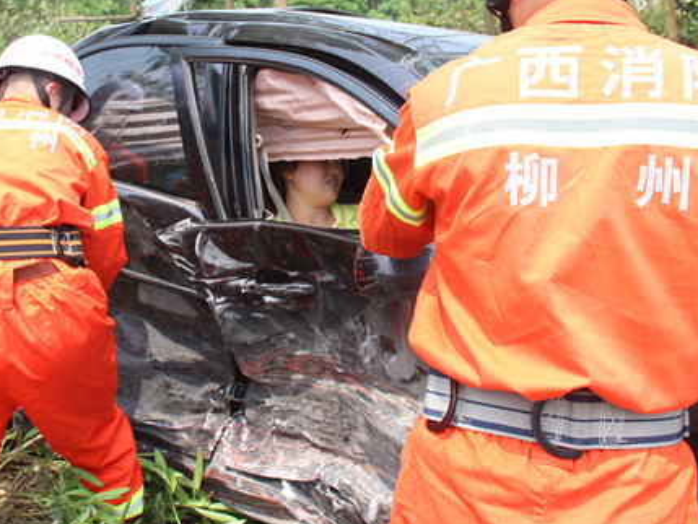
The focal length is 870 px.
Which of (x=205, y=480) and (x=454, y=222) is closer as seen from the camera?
(x=454, y=222)

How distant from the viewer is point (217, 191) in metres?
2.87

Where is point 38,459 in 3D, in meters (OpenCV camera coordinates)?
(-1.14, 0.73, 3.11)

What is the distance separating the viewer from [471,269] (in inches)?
62.3

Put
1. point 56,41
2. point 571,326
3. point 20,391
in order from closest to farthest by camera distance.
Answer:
point 571,326, point 20,391, point 56,41

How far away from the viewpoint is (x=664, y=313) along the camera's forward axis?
1514 millimetres

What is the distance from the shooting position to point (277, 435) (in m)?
2.86

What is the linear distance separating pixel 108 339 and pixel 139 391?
49 cm

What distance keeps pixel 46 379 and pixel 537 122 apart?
5.42ft

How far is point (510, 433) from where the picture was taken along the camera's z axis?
5.14 ft

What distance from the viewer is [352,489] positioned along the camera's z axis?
2.60 m

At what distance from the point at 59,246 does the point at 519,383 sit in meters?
1.57

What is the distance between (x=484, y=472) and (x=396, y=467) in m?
0.98

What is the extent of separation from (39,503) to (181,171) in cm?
123

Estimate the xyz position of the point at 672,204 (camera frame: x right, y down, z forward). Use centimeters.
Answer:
(52, -10, 149)

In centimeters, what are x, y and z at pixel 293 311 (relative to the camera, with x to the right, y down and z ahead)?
(-18, 15, 273)

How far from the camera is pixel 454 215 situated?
1604 mm

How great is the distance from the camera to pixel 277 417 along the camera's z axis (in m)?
2.86

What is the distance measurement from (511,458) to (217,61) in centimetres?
182

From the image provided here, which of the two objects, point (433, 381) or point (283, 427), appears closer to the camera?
point (433, 381)

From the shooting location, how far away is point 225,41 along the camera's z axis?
9.56ft

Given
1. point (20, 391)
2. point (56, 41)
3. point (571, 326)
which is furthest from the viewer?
point (56, 41)

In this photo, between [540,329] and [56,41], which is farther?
[56,41]
